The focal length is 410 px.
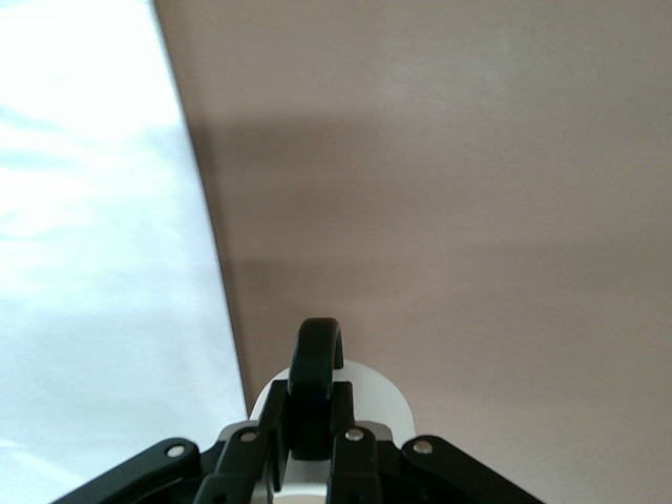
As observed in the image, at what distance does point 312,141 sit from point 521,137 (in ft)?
0.444

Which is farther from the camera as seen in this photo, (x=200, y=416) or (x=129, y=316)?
(x=200, y=416)

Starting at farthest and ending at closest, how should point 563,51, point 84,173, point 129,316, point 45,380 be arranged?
point 45,380, point 129,316, point 84,173, point 563,51

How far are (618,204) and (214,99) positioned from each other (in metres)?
0.277

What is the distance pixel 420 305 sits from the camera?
0.301 meters

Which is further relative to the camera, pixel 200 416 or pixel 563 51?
pixel 200 416

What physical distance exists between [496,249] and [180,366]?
26.0 centimetres

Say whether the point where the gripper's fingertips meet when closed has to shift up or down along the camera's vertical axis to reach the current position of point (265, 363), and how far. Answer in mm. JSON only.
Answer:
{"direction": "down", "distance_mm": 28}

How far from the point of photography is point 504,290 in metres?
0.295

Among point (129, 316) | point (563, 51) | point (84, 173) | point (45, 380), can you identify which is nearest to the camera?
point (563, 51)

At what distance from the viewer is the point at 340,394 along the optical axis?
14.6 cm

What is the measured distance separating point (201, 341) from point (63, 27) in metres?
0.229

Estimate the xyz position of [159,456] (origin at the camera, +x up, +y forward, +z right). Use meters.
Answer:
(-0.053, 0.106, -0.047)

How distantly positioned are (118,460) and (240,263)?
0.750ft

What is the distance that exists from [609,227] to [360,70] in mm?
199

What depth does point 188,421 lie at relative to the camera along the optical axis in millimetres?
344

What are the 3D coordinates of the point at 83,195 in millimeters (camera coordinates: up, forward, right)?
(41, 285, -180)

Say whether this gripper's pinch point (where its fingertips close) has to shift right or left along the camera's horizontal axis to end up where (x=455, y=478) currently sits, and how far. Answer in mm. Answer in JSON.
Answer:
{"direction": "right", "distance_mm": 39}

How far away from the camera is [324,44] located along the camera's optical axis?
24.9cm

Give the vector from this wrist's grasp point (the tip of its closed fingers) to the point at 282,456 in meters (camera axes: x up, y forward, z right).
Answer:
(-0.007, -0.031, -0.008)

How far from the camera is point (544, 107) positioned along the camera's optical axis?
0.834 feet

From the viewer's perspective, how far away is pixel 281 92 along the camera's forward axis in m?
0.259

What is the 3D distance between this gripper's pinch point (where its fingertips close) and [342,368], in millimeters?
30

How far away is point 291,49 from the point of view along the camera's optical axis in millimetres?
250

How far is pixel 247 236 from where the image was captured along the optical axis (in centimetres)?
29.1

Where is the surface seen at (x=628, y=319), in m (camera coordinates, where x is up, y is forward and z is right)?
(-0.049, 0.297, 0.214)
